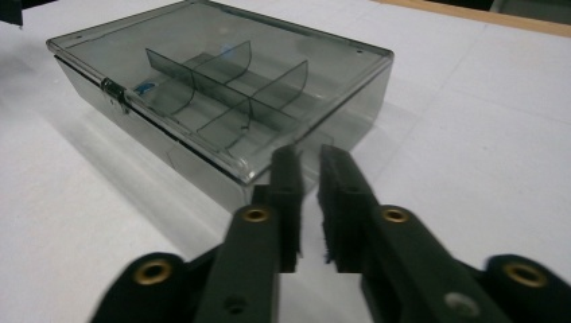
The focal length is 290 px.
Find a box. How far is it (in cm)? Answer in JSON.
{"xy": [185, 93], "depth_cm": 22.4}
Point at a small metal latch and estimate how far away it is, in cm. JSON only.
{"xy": [113, 90], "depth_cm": 15.1}
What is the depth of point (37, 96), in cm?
24.1
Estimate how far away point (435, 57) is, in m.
0.261
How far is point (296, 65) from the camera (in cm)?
22.1
